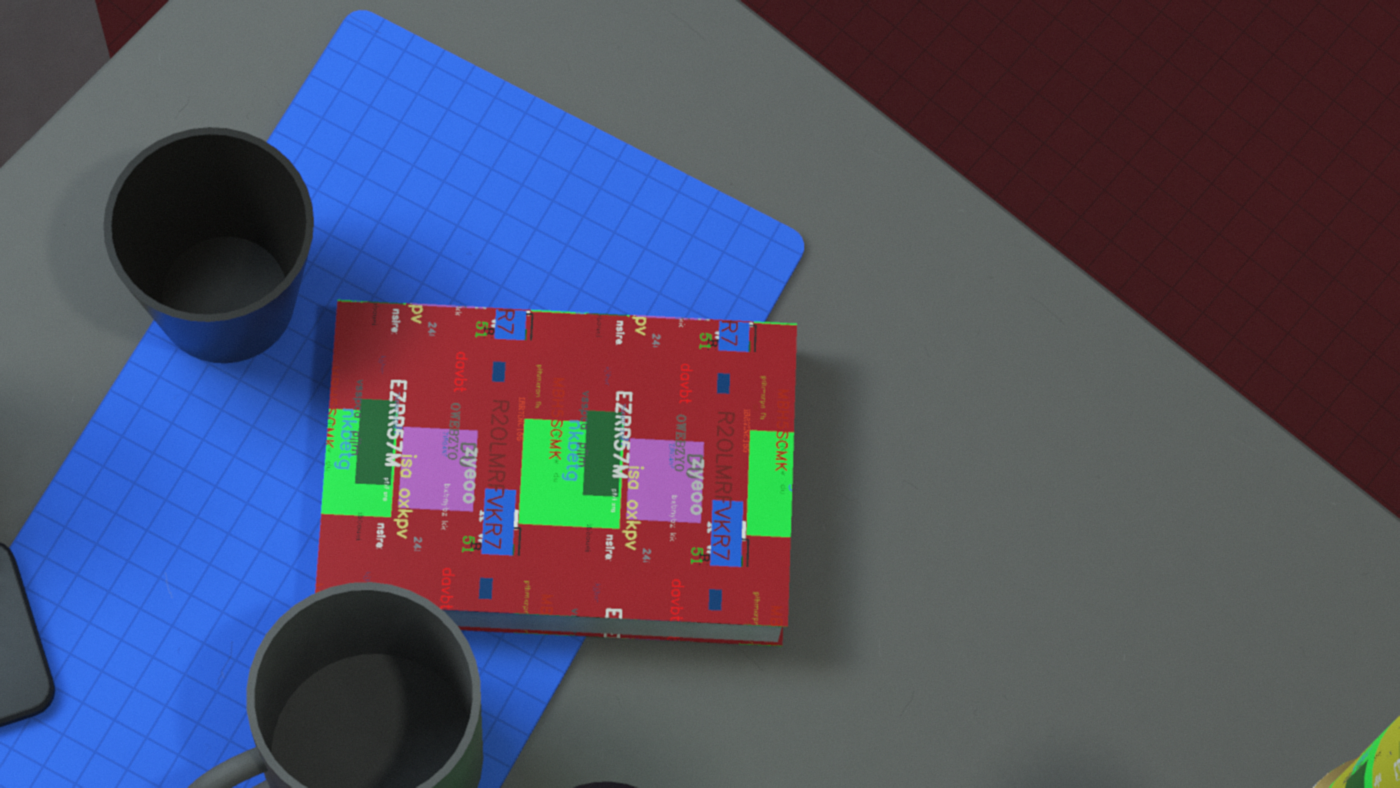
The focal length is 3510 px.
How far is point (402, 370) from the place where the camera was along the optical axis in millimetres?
1398

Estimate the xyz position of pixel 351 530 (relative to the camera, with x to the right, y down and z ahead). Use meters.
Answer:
(-0.137, 0.054, 1.376)

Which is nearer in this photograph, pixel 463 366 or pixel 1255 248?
pixel 463 366

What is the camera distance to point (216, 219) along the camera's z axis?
142.8 cm

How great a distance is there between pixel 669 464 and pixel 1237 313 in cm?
113.7

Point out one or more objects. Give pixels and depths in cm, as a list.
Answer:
- book (564,469): 138.8 cm

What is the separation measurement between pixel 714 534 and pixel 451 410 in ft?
0.380

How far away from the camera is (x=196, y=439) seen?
4.647 ft

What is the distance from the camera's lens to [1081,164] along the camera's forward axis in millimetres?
2487

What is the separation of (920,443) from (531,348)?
0.165 metres

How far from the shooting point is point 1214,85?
2512mm

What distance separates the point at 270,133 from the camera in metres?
1.464

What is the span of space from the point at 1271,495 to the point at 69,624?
0.488m

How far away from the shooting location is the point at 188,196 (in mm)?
1407

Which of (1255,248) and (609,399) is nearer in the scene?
(609,399)

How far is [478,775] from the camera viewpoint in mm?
1362

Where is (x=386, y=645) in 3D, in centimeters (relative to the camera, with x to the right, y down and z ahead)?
(-12.3, 9.8, 137.3)
